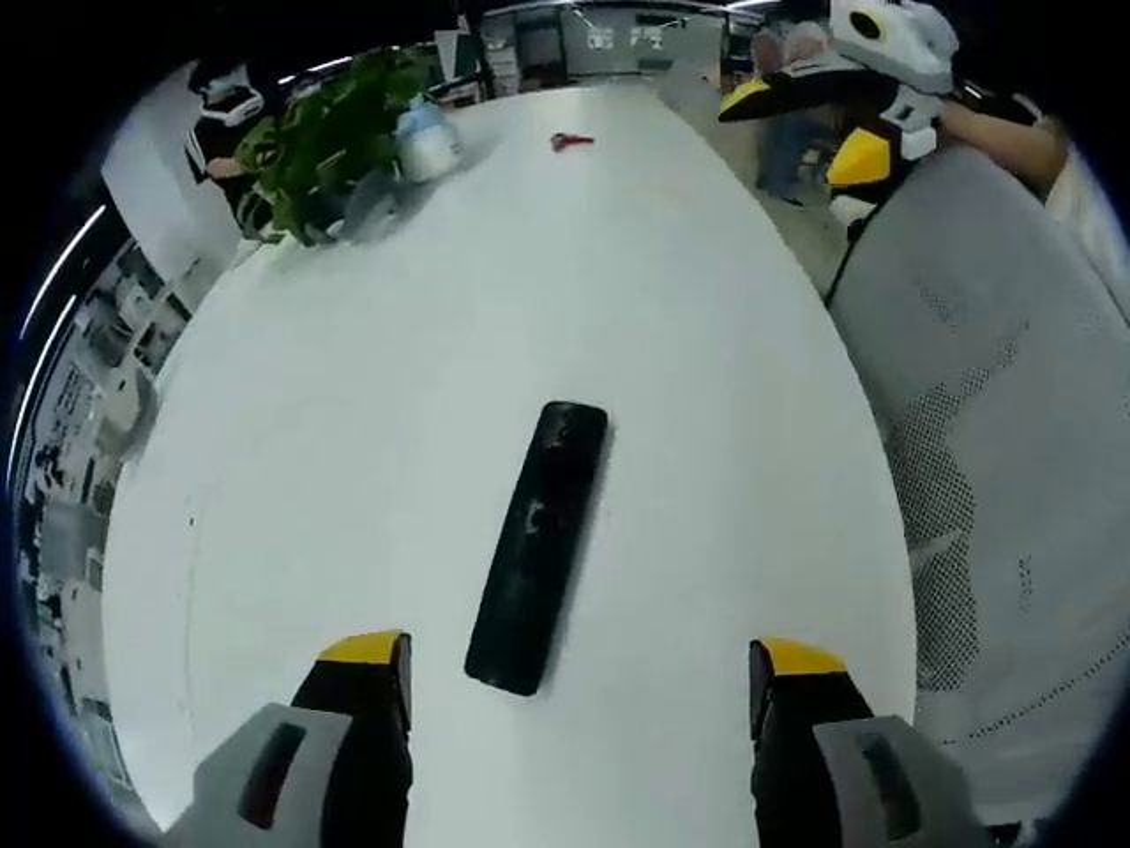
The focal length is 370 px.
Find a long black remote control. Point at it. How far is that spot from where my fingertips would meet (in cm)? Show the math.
Where the fingertips would meet: at (578, 599), depth ≈ 12.4 cm
Long black remote control: at (512, 636), depth ≈ 15.3 cm
Forward = object depth − fingertip depth = 15.3 − 12.4 = 2.9 cm
Right of the fingertips ≈ -3.0 cm
Down from the fingertips ≈ 3.2 cm
Total distance = √(forward² + right² + down²) = √(2.9² + (-3.0)² + 3.2²) = 5.3 cm
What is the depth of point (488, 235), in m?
0.326
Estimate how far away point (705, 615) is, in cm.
16.4
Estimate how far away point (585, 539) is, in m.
0.187
